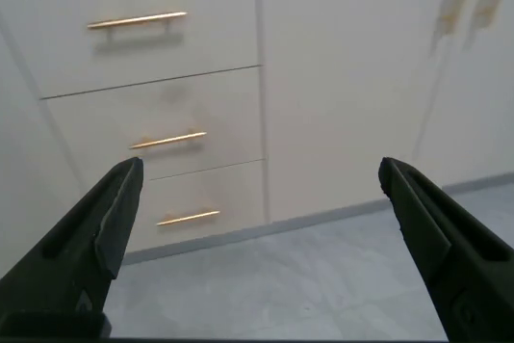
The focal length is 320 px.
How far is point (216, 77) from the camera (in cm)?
60.2
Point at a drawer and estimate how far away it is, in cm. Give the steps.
Location: (80, 59)
Opposite edges: (18, 48), (256, 48)
Size in pixels = 256 − 18 = 238 px
Actual size ≈ 39.3 cm
Distance from the camera = focal length × actual size ÷ size in pixels = 320 × 39.3 ÷ 238 = 52.8 cm
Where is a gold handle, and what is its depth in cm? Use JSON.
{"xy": [136, 20], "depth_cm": 49.8}
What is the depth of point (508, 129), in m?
0.882
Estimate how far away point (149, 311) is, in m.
0.818
